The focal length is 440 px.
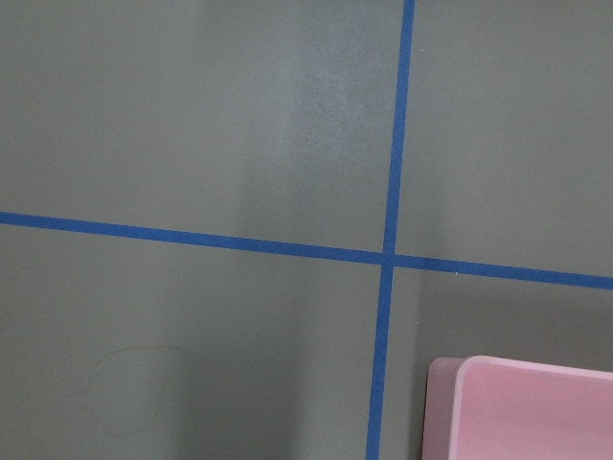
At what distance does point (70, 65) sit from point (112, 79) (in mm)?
43

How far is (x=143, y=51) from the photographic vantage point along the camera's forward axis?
411 mm

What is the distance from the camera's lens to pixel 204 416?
0.350 meters

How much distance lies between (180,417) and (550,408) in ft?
0.951

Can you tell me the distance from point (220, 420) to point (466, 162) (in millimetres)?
297

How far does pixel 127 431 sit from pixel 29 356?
103mm

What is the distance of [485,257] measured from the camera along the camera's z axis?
0.370 metres

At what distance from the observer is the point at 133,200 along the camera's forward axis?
1.260 feet

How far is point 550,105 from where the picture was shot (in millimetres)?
395

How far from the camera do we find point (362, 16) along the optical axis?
41.4 centimetres

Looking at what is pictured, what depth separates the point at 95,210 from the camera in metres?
0.383

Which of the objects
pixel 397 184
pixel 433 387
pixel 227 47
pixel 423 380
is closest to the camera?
pixel 433 387

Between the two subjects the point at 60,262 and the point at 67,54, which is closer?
the point at 60,262

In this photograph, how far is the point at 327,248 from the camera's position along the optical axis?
1.227 feet

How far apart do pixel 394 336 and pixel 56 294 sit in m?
0.283

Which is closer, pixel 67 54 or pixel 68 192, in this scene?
pixel 68 192

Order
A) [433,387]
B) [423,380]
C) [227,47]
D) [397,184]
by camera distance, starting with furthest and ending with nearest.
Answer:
[227,47]
[397,184]
[423,380]
[433,387]

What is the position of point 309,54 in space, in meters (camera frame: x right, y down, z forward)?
(0.002, -0.161, 0.408)

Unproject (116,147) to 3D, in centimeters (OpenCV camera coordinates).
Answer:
(-17.0, -7.2, 39.4)

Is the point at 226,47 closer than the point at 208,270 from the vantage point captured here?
No

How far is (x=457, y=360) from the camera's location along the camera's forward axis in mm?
280

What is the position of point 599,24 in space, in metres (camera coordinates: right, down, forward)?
(0.271, -0.190, 0.409)

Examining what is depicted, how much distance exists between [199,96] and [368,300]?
235mm
